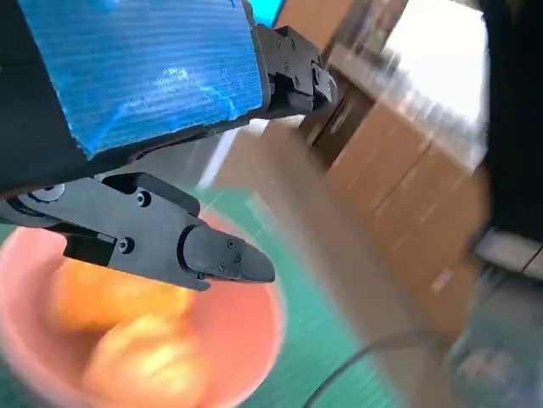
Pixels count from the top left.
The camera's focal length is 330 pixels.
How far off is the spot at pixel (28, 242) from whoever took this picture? Somewhere near 21.2 centimeters.
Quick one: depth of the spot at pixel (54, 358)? That's 18.5 centimeters.
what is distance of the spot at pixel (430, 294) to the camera Depth: 229.4 centimeters.
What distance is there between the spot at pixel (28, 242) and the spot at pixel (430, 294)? Best guess: 250.7 centimeters.
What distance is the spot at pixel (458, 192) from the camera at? About 223.7 centimeters from the camera.
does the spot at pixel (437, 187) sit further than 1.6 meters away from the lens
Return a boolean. true
